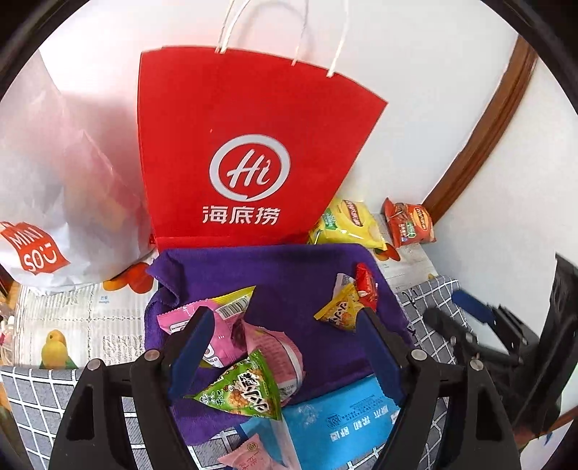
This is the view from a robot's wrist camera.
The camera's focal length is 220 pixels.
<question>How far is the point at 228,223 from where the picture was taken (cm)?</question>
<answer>26.9 centimetres or so.</answer>
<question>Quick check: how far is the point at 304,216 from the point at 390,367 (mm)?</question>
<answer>About 240 millimetres, straight-line.</answer>
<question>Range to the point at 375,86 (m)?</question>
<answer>0.255 metres from the camera.</answer>
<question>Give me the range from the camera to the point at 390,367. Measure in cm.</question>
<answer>Maybe 7.0 centimetres.</answer>
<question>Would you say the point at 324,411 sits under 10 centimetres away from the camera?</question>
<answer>nope</answer>
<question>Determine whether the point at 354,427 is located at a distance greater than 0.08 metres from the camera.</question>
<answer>yep</answer>
